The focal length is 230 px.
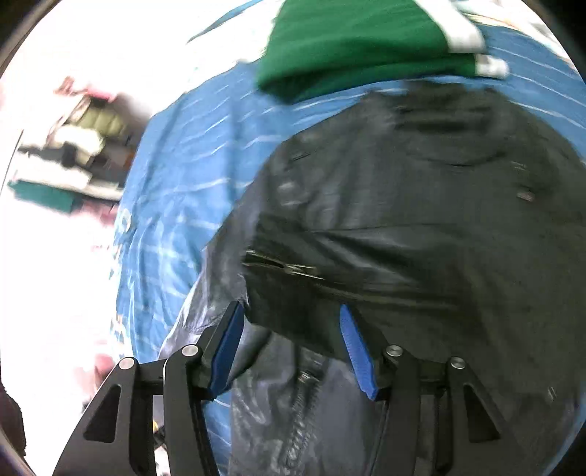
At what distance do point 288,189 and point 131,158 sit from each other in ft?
6.686

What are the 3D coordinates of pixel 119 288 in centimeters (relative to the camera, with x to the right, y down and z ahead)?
(-43.4, 10.3, 43.5)

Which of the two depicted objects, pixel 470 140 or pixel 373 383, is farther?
pixel 470 140

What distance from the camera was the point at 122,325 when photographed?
1.337ft

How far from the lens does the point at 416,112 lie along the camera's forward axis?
0.181m

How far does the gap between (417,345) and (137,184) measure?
0.655m

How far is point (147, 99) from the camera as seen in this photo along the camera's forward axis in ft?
3.756

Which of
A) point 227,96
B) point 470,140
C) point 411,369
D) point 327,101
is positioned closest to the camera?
point 411,369

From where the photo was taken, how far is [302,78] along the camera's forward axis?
0.796ft

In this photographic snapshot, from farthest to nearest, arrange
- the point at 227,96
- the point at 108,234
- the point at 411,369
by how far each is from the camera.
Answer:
the point at 108,234
the point at 227,96
the point at 411,369

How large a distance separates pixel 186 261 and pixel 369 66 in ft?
1.198

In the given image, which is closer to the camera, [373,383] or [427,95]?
[373,383]

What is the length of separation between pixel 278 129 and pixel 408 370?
306 mm

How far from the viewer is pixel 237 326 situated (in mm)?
99

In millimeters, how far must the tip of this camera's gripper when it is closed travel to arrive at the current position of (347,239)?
90

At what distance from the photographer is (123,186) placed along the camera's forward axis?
113.6 cm

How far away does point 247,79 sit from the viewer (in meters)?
0.349

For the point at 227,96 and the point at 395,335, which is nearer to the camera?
the point at 395,335

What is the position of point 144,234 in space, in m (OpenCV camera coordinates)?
(-0.313, -0.025, 0.398)

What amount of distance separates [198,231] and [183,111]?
1.210 ft

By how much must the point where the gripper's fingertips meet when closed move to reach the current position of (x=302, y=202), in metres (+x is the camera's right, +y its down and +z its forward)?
(0.006, -0.080, 0.095)

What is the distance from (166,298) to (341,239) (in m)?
0.291

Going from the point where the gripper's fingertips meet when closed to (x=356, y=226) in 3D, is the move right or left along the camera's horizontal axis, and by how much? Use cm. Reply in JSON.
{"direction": "right", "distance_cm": 5.3}

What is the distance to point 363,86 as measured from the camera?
0.226 meters

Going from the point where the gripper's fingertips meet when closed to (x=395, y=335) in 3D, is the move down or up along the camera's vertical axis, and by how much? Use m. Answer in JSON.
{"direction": "down", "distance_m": 0.034}

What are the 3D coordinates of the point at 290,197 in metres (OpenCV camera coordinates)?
(-0.004, -0.051, 0.231)

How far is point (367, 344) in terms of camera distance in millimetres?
77
